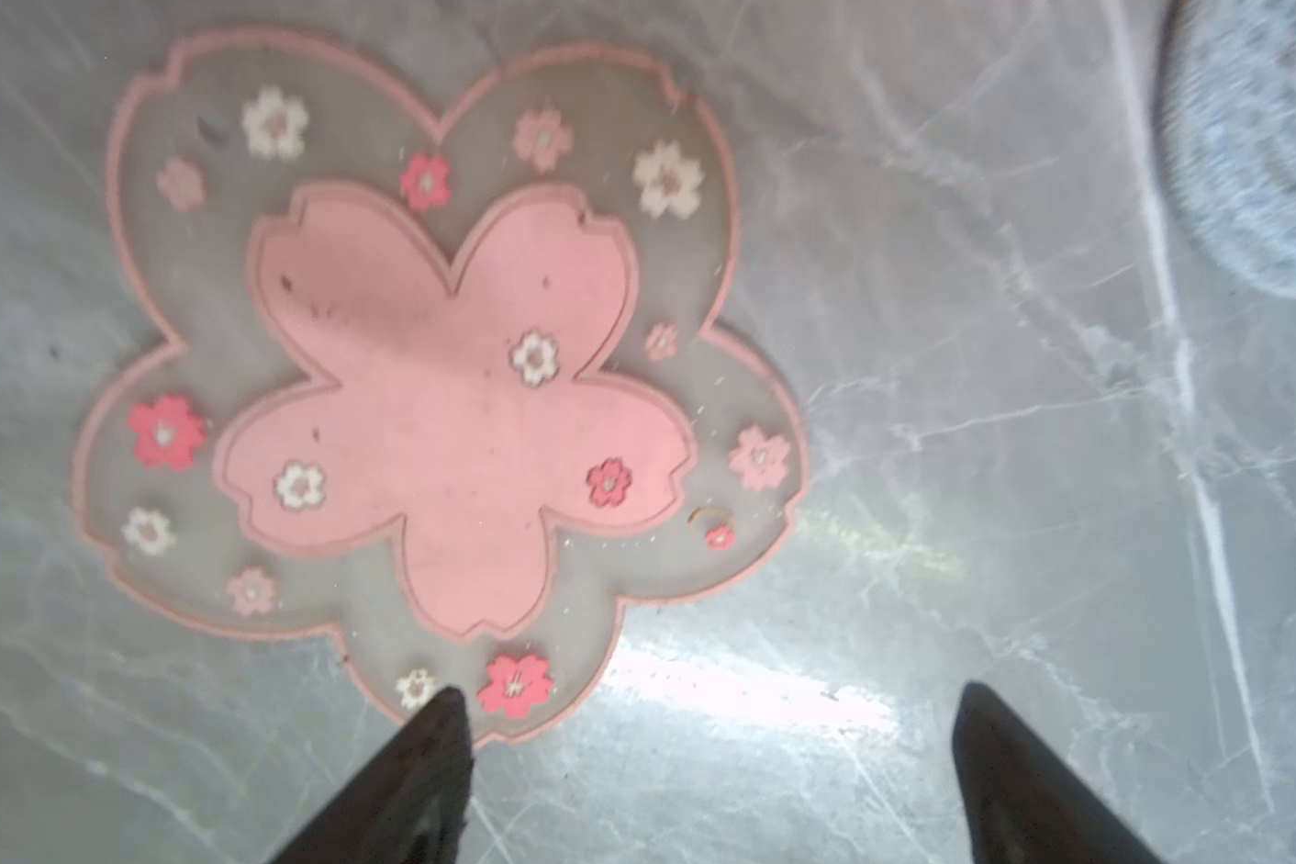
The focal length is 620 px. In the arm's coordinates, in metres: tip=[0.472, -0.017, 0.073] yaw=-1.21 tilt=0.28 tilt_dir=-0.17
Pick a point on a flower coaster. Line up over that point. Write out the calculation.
Flower coaster: pixel (445, 436)
Going straight down, the gripper lands at: (673, 539)
Error right in the picture ≈ -0.050 m
Error up in the picture ≈ 0.027 m
Picture right, in the arm's axes = (cos(yaw), sin(yaw)) = (cos(-1.21), sin(-1.21)) = (0.353, -0.936)
Picture up, in the arm's axes = (-sin(yaw), cos(yaw)) = (0.936, 0.353)
Move = error right · picture right + error up · picture up = -0.050 · (0.353, -0.936) + 0.027 · (0.936, 0.353) = (0.008, 0.056) m
Target = tip + move = (0.472, -0.017) + (0.008, 0.056) = (0.480, 0.039) m
Length of the move = √(0.008² + 0.056²) = 0.057 m
Already lined up (within 0.02 m)? 0.057 ≥ 0.02, so no
